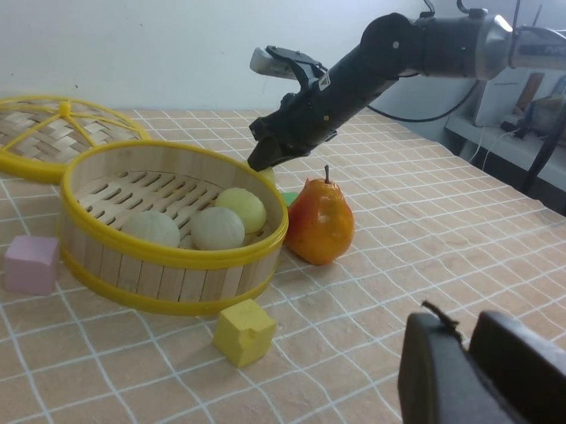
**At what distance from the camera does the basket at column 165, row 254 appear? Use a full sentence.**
Relative to the camera, the basket at column 165, row 254 sits at a depth of 41.9 centimetres.

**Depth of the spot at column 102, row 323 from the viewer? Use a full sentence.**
The distance from the camera to the spot at column 102, row 323 comes out to 41.8 centimetres.

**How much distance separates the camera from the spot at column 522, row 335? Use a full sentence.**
The depth of the spot at column 522, row 335 is 10.6 centimetres.

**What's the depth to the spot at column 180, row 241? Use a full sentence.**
The image puts the spot at column 180, row 241 at a depth of 49.1 centimetres.

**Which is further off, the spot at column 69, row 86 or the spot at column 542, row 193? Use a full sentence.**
Of the spot at column 69, row 86 and the spot at column 542, row 193, the one farther from the camera is the spot at column 542, row 193.

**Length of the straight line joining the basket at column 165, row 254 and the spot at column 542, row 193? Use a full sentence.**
distance from the basket at column 165, row 254 to the spot at column 542, row 193 is roughly 108.6 centimetres

